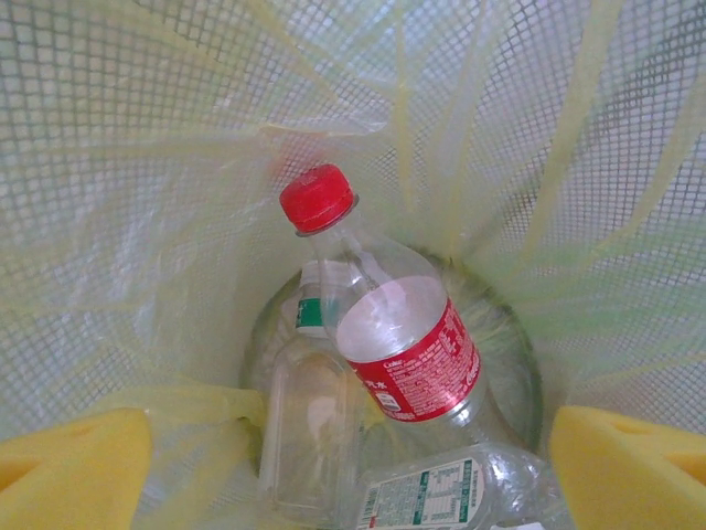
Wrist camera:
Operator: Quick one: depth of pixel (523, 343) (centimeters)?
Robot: approximately 31.5cm
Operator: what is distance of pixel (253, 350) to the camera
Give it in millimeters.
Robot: approximately 306mm
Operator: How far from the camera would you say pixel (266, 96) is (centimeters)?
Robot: approximately 13.5cm
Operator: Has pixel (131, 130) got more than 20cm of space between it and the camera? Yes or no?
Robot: no
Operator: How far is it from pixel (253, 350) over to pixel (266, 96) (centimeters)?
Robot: approximately 20.9cm
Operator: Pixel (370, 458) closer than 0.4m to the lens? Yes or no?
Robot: yes
